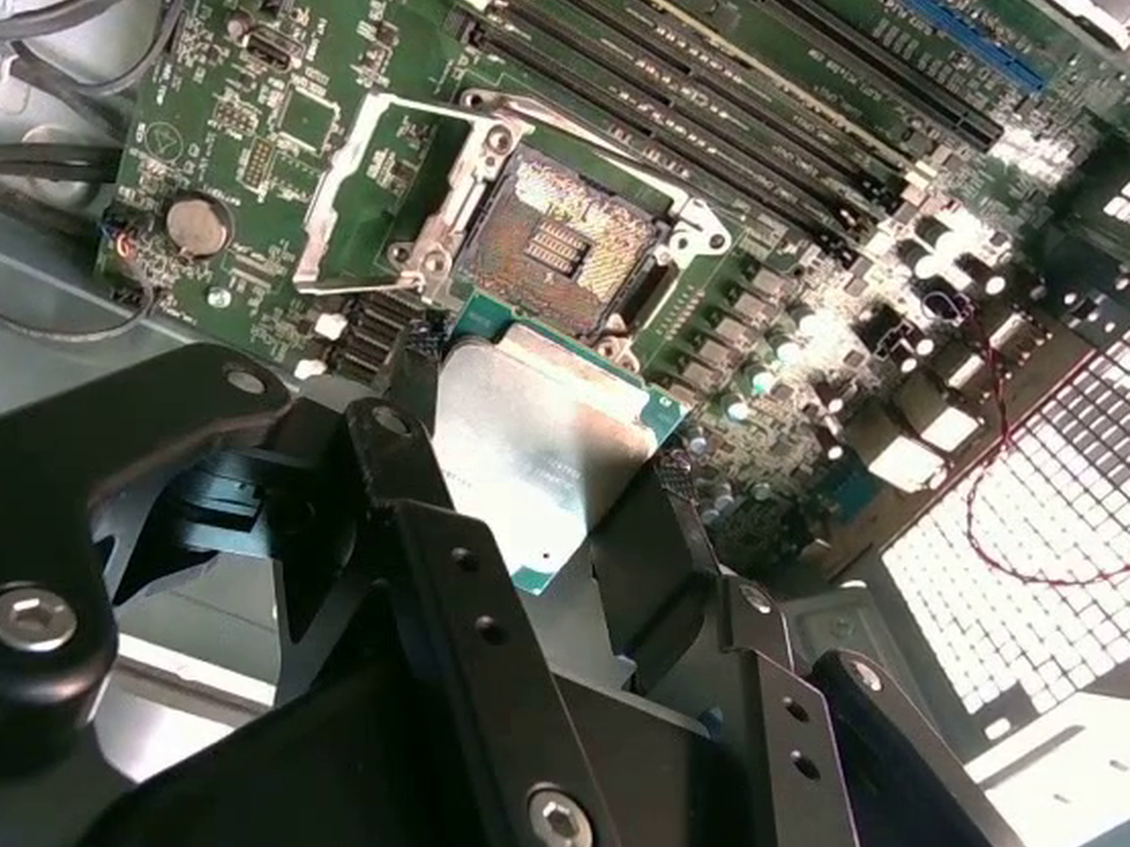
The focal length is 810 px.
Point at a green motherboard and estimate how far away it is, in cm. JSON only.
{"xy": [756, 198], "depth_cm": 26.6}
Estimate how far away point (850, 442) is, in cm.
31.1
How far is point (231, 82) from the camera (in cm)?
25.2
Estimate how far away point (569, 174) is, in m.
0.263
